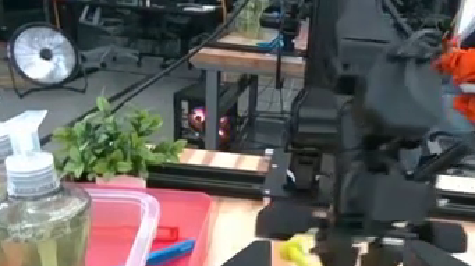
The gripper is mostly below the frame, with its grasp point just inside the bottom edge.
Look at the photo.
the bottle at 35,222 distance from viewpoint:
25.0 centimeters.
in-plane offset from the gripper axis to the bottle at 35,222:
Left 15.8 centimeters; down 5.0 centimeters.
